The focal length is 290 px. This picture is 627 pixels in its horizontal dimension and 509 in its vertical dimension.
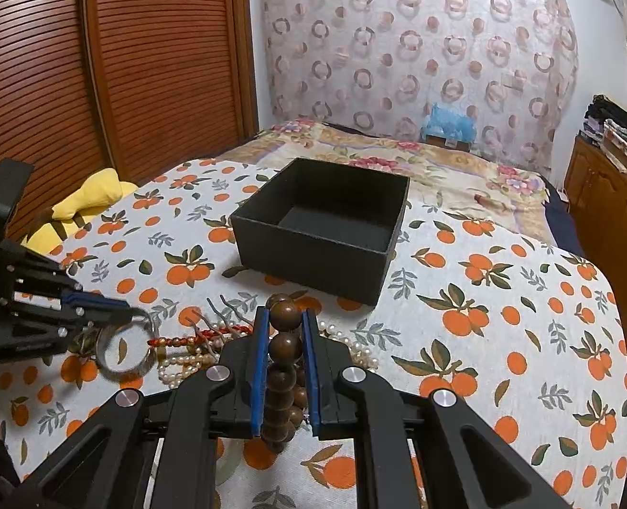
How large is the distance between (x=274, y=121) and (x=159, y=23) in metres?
1.620

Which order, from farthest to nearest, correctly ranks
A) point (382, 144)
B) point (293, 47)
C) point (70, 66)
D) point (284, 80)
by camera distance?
point (284, 80) > point (293, 47) > point (382, 144) > point (70, 66)

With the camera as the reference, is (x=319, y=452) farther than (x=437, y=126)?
No

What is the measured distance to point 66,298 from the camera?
164 mm

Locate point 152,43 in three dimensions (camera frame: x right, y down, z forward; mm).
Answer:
(-540, -736, 709)

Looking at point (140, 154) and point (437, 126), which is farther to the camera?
point (437, 126)

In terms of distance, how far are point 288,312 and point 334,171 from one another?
0.731 feet

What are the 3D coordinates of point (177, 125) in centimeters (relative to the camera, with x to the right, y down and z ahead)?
(-51.8, -50.0, 97.5)

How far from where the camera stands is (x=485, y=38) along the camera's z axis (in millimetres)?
1274

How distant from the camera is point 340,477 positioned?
135mm

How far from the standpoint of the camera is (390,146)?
130.3 centimetres

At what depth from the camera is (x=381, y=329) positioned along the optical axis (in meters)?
0.216

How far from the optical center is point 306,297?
0.795 feet

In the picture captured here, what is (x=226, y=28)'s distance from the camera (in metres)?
0.989

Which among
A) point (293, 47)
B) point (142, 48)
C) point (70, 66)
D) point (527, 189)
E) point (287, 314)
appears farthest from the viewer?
point (293, 47)

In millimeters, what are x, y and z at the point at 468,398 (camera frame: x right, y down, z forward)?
(110, 100, 167)

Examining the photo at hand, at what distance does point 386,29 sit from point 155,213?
1995 millimetres

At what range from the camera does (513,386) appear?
167 mm

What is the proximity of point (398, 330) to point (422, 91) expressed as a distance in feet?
6.627

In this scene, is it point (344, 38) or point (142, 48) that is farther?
point (344, 38)

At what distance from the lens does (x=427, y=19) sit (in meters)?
1.361

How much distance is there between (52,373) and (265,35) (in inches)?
96.23

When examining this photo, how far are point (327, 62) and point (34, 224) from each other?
2.049 m
